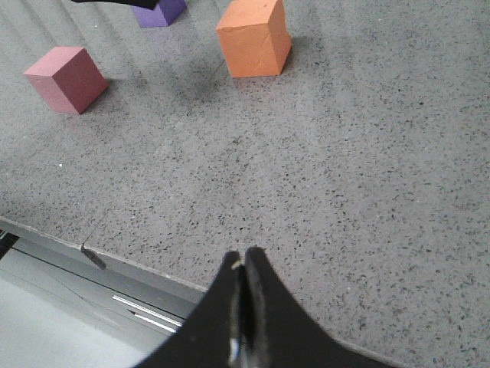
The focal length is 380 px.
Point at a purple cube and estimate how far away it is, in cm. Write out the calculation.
Pixel: (169, 13)
Edges: (134, 14), (181, 12)
Apparent size = √((181 - 134)² + (14 - 12)²) = 47 px
Actual size ≈ 7.3 cm
Depth = focal length · actual size / apparent size = 380 · 7.3 / 47 = 59.0 cm
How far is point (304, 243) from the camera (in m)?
0.273
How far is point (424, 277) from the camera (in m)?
0.235
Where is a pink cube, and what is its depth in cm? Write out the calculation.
Pixel: (65, 76)
Edges: (44, 99), (92, 60)
Apparent size = √((92 - 44)² + (99 - 60)²) = 62 px
Actual size ≈ 7.9 cm
Depth = focal length · actual size / apparent size = 380 · 7.9 / 62 = 48.4 cm
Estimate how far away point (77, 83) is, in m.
0.467
